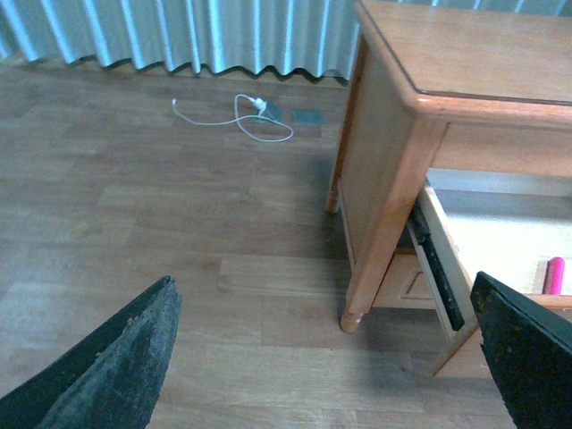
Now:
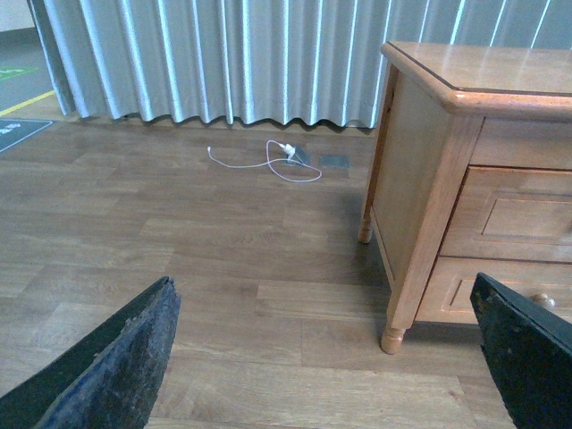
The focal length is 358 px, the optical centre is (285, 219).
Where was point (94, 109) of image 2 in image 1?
[43, 50]
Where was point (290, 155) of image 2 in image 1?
[260, 110]
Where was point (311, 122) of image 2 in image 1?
[285, 72]
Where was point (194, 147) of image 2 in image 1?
[158, 98]
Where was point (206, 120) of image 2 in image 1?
[170, 67]
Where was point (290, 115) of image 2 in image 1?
[262, 63]
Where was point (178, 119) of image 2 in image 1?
[139, 65]
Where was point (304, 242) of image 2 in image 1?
[271, 211]
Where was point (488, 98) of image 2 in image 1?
[452, 104]
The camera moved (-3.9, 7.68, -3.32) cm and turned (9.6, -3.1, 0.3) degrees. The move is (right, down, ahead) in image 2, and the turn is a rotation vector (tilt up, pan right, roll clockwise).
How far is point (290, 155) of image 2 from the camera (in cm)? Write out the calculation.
Match in image 1: (260, 110)
Lens distortion: small
Corrected for the turn = (260, 110) rotated by (-9.6, 3.1, -0.3) degrees = (280, 173)
Parallax in y = 173 - 155 = 18 px
Pixels from centre = 173 - 219 = -46 px
Depth = (focal length × move down - pixels from centre × move ahead) / parallax = (358 × 7.68 - (-46) × (-3.32)) / 18 = (2749.44 - 152.72) / 18 = 2596.72 / 18 = 144.3 cm
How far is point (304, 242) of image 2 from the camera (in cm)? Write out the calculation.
Match in image 1: (271, 211)
Lens distortion: small
Corrected for the turn = (271, 211) rotated by (-9.6, 3.1, -0.3) degrees = (290, 271)
Parallax in y = 271 - 242 = 29 px
Pixels from centre = 271 - 219 = 52 px
Depth = (focal length × move down - pixels from centre × move ahead) / parallax = (358 × 7.68 - 52 × (-3.32)) / 29 = (2749.44 - (-172.64)) / 29 = 2922.08 / 29 = 100.8 cm
